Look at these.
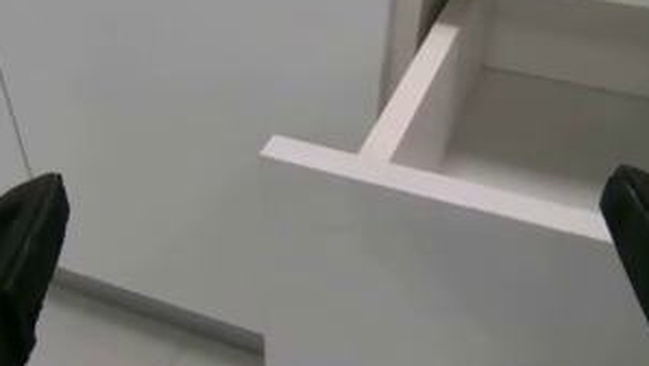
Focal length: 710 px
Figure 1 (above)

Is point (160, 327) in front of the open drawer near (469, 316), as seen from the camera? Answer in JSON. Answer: {"estimate": false}
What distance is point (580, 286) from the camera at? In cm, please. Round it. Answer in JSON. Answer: {"estimate_cm": 30}
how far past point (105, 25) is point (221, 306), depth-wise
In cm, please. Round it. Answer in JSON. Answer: {"estimate_cm": 14}
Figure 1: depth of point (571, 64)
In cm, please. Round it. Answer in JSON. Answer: {"estimate_cm": 71}
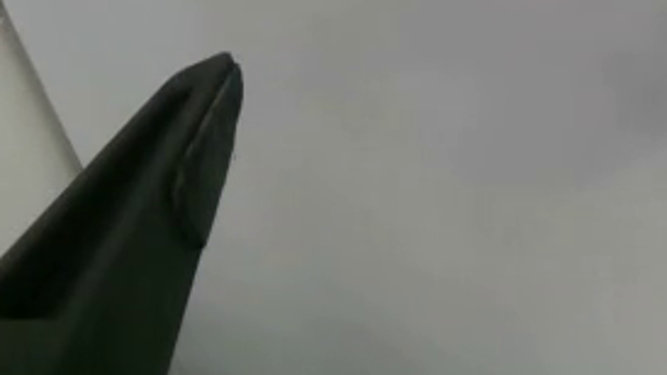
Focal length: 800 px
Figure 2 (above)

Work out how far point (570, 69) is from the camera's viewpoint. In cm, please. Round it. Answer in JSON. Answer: {"estimate_cm": 27}
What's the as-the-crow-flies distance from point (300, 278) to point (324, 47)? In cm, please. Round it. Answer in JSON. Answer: {"estimate_cm": 17}
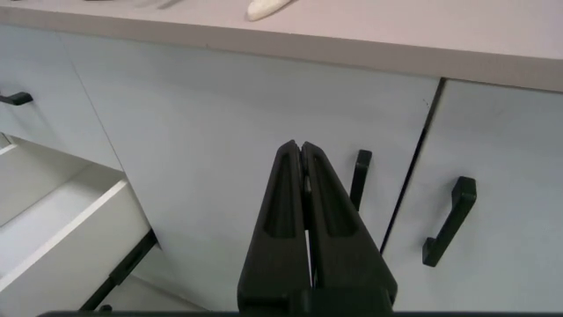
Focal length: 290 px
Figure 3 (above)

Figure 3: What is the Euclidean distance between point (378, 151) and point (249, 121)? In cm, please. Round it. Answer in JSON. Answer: {"estimate_cm": 13}
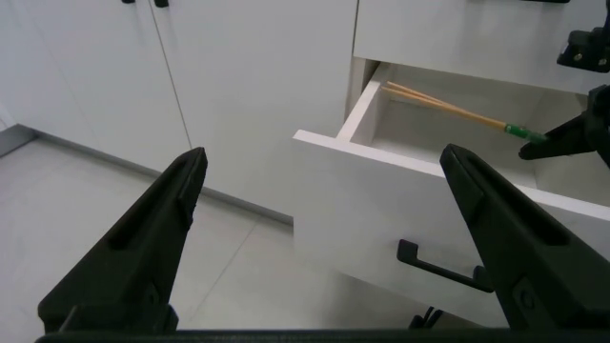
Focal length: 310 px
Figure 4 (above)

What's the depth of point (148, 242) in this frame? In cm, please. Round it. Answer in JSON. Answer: {"estimate_cm": 8}
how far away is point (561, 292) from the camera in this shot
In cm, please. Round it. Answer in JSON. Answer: {"estimate_cm": 7}
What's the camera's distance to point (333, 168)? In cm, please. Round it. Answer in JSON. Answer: {"estimate_cm": 32}
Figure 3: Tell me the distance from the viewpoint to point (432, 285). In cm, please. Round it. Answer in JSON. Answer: {"estimate_cm": 34}
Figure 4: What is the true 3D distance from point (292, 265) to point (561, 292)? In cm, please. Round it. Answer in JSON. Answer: {"estimate_cm": 75}
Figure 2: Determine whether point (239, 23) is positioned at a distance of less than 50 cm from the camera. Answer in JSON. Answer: {"estimate": true}
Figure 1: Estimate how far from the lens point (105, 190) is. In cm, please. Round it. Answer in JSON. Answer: {"estimate_cm": 73}
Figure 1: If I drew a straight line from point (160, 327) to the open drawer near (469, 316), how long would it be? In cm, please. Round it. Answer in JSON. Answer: {"estimate_cm": 62}
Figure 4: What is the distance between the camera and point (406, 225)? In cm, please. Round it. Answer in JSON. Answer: {"estimate_cm": 33}
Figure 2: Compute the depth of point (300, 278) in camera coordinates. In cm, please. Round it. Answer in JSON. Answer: {"estimate_cm": 46}
